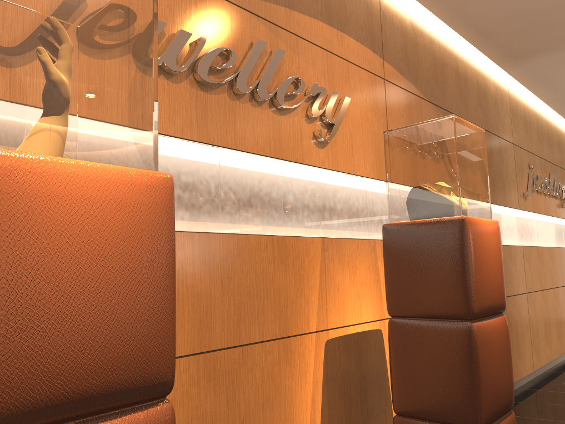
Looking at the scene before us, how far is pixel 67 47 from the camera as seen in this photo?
98 centimetres

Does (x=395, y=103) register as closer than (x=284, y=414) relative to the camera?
No

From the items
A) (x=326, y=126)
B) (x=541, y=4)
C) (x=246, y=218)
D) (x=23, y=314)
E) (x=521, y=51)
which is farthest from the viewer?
(x=521, y=51)

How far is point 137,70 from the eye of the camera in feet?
3.60

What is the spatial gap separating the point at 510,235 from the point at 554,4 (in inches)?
89.9

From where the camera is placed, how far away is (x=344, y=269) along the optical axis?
2.91 m

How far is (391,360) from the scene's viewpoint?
2.52 m

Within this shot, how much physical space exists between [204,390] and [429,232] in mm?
1282

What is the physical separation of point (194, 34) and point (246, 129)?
50cm

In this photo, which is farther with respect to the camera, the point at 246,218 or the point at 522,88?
the point at 522,88

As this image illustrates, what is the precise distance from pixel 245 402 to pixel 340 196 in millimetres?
1306

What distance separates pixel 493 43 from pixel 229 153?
3441 millimetres

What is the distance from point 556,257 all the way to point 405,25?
420 cm

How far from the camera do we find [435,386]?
2345 millimetres

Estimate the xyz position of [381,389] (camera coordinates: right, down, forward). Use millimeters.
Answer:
(621, 1107, 3078)

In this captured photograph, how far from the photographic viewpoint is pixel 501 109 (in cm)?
537

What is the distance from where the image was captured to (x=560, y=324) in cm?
623

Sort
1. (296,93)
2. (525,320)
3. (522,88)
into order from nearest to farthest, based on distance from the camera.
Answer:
(296,93)
(525,320)
(522,88)

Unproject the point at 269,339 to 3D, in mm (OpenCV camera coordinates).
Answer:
(-62, 620, 2400)

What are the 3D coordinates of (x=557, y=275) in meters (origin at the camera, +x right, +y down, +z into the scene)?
(3.54, 0.82, 6.35)

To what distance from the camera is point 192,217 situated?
214cm

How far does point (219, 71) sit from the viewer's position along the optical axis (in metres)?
2.33

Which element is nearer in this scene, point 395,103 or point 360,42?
point 360,42
